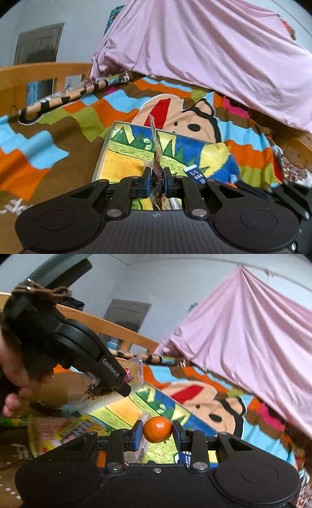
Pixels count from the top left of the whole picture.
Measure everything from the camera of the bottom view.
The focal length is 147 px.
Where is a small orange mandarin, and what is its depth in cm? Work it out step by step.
Position in the image: (157, 429)
Edges: (154, 417), (161, 442)
Apparent span = √((161 − 154)² + (442 − 417)²) = 26 px
Actual span ≈ 2.6 cm
Distance = focal length × actual span / apparent span = 147 × 2.6 / 26 = 14.7 cm
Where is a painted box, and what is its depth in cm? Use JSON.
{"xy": [121, 412], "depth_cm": 34.8}
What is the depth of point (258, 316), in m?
0.60
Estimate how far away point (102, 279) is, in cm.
166.0
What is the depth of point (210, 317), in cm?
80.0
